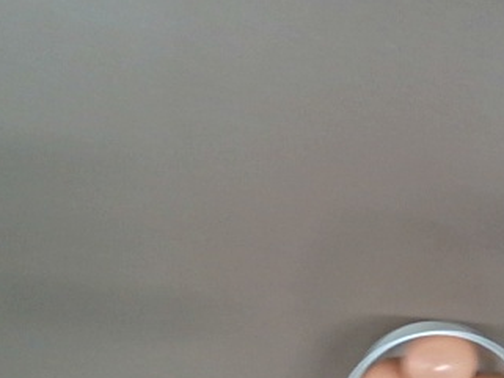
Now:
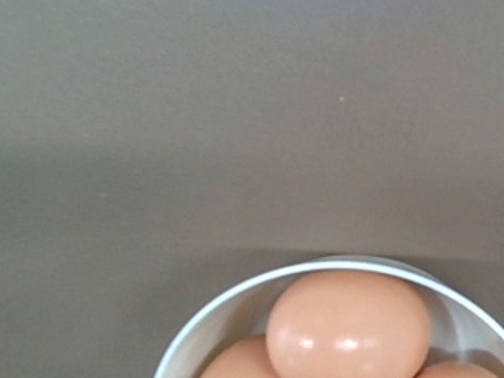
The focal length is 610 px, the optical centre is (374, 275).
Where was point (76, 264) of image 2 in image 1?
[284, 317]
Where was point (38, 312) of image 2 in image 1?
[258, 342]
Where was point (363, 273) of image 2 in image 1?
[448, 332]
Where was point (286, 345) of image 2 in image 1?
[414, 365]
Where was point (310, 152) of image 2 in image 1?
[416, 268]
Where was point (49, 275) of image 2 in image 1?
[268, 323]
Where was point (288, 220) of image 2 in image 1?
[401, 300]
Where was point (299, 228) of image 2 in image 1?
[406, 304]
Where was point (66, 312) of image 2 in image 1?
[274, 343]
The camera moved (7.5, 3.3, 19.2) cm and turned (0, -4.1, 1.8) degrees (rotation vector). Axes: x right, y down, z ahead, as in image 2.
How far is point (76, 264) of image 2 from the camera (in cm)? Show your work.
Match in image 1: (284, 317)
Lens distortion: small
With the camera's turn undone = (284, 317) rotated by (0, 4.1, -1.8) degrees = (330, 319)
Parallax in x = 330 - 76 = 254 px
Pixels from centre = 330 - 374 = -44 px
Depth = (focal length · move right - pixels from centre · move ahead) / parallax = (610 · 7.5 - (-44) · 19.2) / 254 = (4575 - (-844.8)) / 254 = 5419.8 / 254 = 21.3 cm
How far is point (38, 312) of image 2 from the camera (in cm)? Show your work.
Match in image 1: (258, 342)
Lens distortion: small
With the camera's turn undone = (258, 342) rotated by (0, 4.1, -1.8) degrees = (305, 344)
Parallax in x = 305 - 38 = 267 px
Pixels from centre = 305 - 374 = -69 px
Depth = (focal length · move right - pixels from centre · move ahead) / parallax = (610 · 7.5 - (-69) · 19.2) / 267 = (4575 - (-1324.8)) / 267 = 5899.8 / 267 = 22.1 cm
